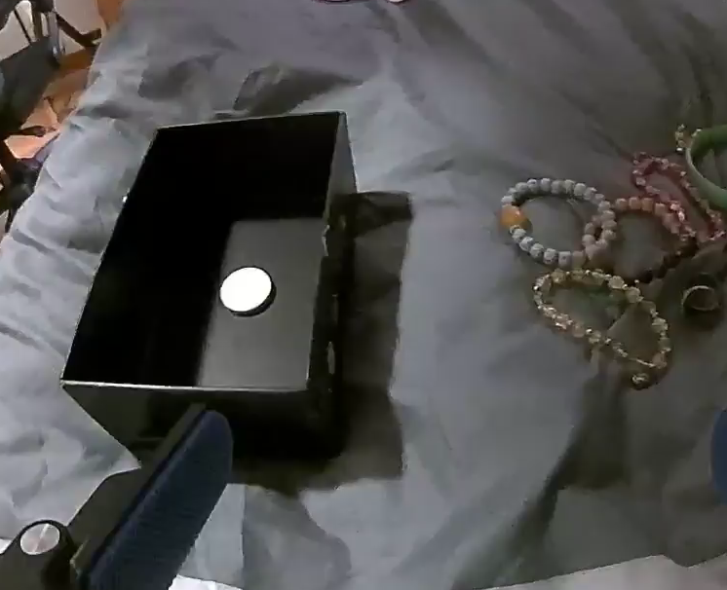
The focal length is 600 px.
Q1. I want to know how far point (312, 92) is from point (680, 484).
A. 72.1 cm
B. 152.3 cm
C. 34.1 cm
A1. C

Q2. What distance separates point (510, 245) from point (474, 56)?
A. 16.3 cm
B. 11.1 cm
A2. A

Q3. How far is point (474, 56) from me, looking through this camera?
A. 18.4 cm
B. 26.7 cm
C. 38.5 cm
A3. C

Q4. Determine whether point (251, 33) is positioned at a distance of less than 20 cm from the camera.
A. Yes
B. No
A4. B

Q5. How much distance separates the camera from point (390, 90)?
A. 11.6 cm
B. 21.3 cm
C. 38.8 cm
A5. C

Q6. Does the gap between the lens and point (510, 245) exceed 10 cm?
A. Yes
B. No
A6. A

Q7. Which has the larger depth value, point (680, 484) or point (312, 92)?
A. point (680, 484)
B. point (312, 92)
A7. B

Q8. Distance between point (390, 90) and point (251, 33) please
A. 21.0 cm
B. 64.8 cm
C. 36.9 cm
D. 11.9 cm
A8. D

